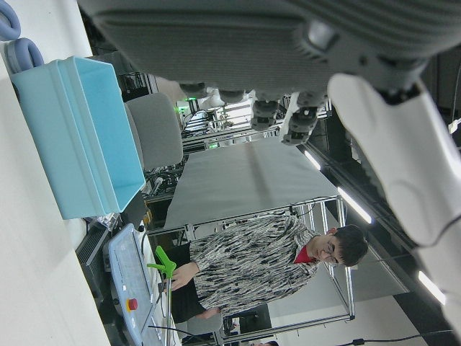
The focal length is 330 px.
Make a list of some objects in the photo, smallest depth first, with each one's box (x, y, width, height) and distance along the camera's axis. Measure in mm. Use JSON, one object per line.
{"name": "light blue plastic bin", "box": [12, 57, 133, 162], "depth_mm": 632}
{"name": "blue ring", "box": [0, 0, 21, 41], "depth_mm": 695}
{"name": "blue ring", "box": [7, 37, 37, 36], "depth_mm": 718}
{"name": "red emergency stop button", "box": [127, 298, 11, 13], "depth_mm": 883}
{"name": "green clamp", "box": [147, 246, 29, 32], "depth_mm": 1411}
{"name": "grey office chair", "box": [125, 93, 58, 78], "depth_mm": 1859}

